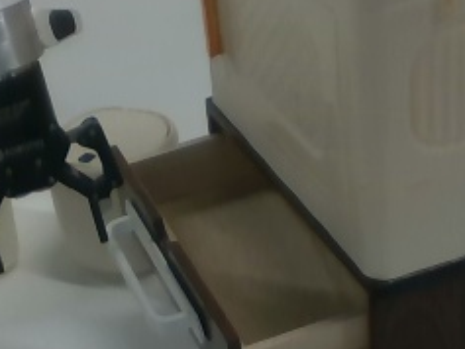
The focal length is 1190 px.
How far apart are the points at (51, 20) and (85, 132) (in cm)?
9.4
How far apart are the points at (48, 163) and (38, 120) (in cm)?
4.1
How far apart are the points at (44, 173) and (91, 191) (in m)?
0.04
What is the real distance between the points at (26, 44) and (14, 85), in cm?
3.3
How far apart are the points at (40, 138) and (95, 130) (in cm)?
4.5
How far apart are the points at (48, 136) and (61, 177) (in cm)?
3.6
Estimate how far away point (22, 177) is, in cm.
97.9
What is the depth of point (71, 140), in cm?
98.2
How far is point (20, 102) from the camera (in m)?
0.94
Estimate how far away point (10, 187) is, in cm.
98.0
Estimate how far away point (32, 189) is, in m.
0.98
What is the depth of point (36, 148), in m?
0.97
